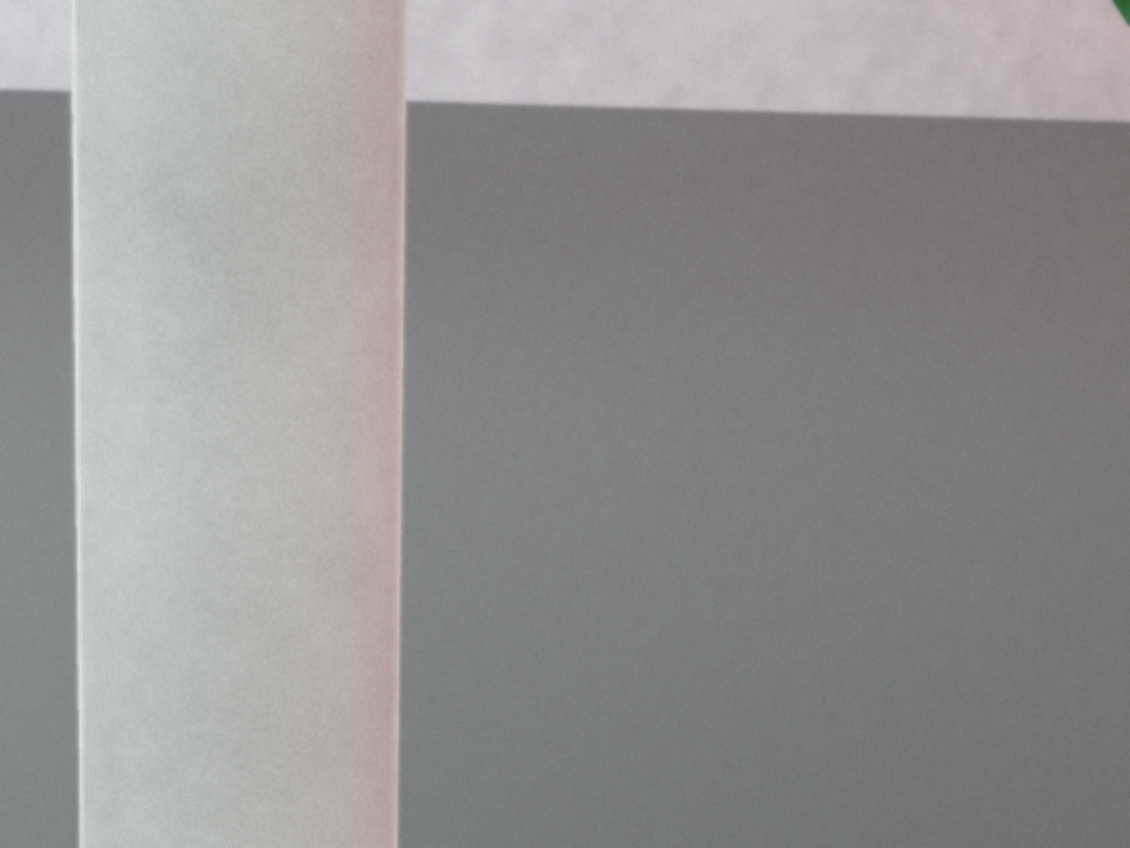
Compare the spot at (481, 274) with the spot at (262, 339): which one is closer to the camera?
the spot at (262, 339)
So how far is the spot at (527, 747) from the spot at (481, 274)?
approximately 1.46m
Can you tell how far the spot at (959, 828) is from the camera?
approximately 1.25m
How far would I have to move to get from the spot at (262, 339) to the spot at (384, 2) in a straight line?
approximately 0.05m
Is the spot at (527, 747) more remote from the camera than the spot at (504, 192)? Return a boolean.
false
